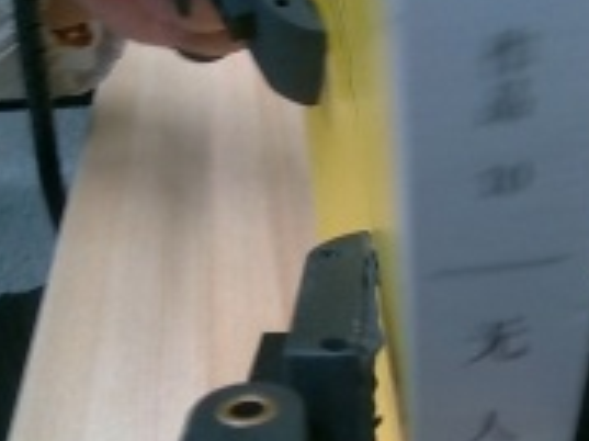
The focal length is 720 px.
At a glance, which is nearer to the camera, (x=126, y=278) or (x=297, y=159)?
(x=126, y=278)

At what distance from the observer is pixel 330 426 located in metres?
0.075

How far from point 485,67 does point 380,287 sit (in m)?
0.042

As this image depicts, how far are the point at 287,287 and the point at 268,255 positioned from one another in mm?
21

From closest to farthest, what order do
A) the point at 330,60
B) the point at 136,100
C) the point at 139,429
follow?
the point at 330,60
the point at 139,429
the point at 136,100

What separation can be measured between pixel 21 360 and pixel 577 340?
31.9 cm

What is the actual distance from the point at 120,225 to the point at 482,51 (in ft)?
0.852

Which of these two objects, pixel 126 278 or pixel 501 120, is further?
pixel 126 278

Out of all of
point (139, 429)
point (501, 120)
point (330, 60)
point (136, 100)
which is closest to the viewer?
point (501, 120)

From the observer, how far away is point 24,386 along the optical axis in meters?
0.231

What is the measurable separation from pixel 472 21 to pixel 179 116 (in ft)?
1.081

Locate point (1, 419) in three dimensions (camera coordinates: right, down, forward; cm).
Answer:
(-12.2, 8.4, 31.5)

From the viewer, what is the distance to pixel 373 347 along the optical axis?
7.6cm

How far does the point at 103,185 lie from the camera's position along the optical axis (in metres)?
0.321

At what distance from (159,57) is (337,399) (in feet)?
1.243

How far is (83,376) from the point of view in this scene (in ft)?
0.761

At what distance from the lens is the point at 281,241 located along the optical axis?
0.280m

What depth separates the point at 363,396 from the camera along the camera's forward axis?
0.243 ft

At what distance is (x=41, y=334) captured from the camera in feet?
0.818

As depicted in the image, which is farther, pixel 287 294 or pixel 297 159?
pixel 297 159

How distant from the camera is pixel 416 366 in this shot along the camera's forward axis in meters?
0.065

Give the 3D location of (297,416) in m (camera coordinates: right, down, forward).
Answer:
(0.000, 0.019, 0.069)

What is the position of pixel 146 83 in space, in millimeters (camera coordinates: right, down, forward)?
(-78, -73, 401)
